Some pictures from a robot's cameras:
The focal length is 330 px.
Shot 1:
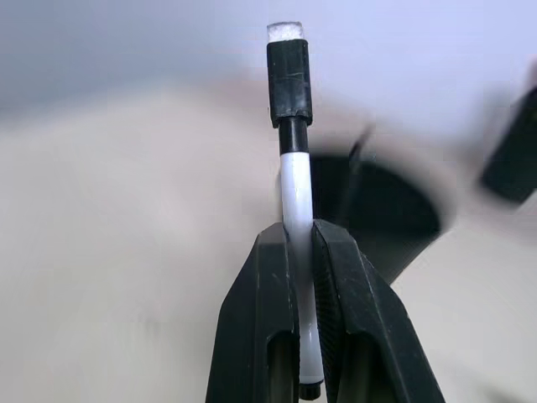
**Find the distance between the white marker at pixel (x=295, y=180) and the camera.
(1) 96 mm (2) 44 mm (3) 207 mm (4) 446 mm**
1

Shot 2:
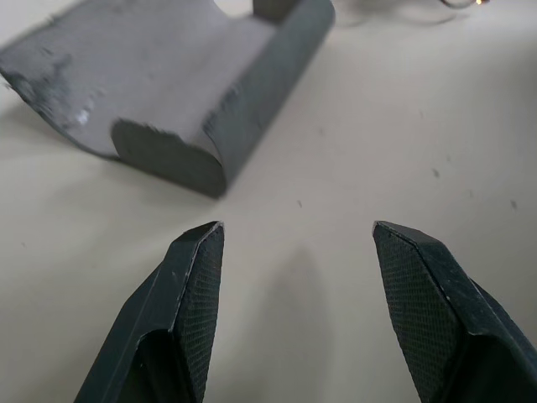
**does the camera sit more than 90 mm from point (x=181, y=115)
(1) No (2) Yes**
2

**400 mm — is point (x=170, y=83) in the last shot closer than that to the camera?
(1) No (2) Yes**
2

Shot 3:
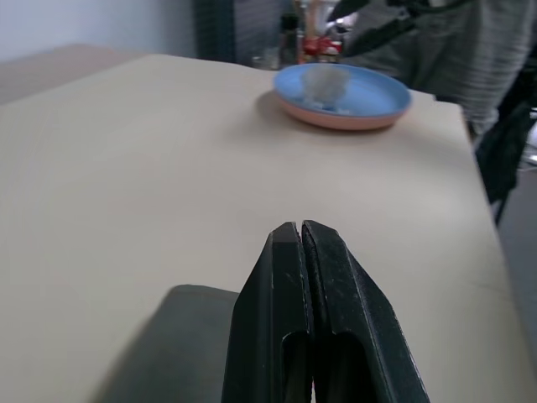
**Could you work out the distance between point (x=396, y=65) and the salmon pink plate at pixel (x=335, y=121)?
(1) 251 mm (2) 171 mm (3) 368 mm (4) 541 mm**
4

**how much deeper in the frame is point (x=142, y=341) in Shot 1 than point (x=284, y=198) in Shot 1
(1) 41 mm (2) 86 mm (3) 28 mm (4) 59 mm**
2

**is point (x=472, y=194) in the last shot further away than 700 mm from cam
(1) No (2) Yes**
1

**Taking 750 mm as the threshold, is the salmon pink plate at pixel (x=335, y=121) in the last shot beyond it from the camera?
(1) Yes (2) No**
2

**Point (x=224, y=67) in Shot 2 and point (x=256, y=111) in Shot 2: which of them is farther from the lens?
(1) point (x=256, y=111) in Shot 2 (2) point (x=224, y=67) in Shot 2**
2

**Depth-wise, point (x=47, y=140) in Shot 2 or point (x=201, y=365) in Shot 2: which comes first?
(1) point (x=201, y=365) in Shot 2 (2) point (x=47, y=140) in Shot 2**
1

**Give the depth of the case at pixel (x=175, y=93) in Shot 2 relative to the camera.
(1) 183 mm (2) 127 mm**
1

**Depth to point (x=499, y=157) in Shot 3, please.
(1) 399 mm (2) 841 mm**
2

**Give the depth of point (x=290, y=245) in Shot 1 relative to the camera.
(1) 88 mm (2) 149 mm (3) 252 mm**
1

